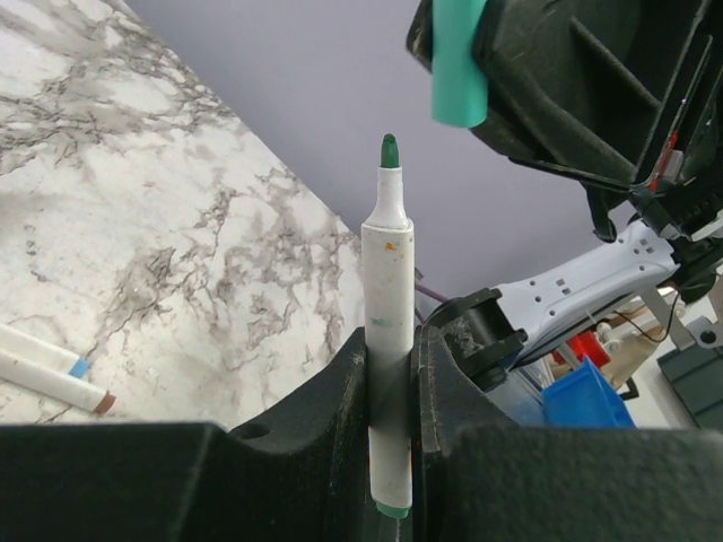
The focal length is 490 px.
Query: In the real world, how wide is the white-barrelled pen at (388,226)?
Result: 1.2 cm.
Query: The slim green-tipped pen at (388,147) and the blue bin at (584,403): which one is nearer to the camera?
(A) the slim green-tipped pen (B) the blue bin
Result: A
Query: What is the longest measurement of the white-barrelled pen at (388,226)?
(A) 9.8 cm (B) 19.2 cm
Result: A
